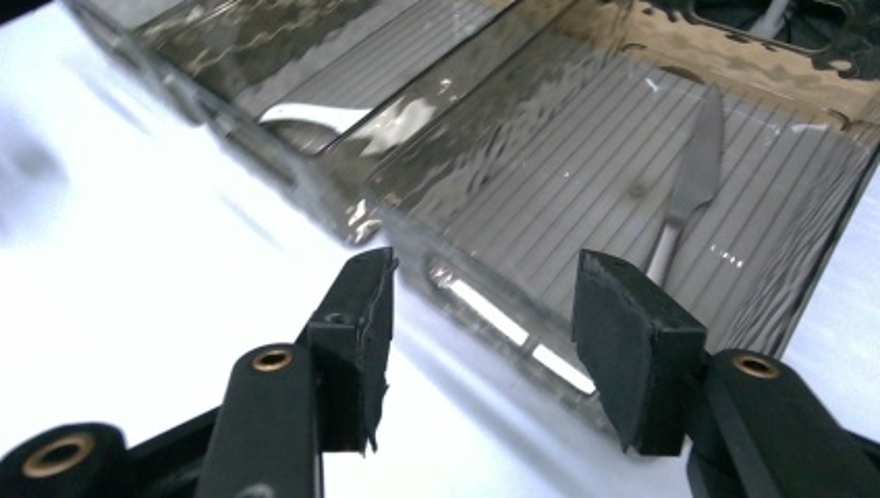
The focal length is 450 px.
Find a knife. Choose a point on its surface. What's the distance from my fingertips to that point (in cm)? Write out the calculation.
Where the fingertips would meet: pixel (475, 275), depth ≈ 11.2 cm
Knife: pixel (698, 181), depth ≈ 25.6 cm
Forward = object depth − fingertip depth = 25.6 − 11.2 = 14.4 cm
Right of the fingertips ≈ 13.9 cm
Down from the fingertips ≈ -4.5 cm
Straight-line distance = √(forward² + right² + down²) = √(14.4² + 13.9² + (-4.5)²) = 20.5 cm
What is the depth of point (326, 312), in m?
0.073
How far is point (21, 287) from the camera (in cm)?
27.3
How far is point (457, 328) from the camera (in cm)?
22.7
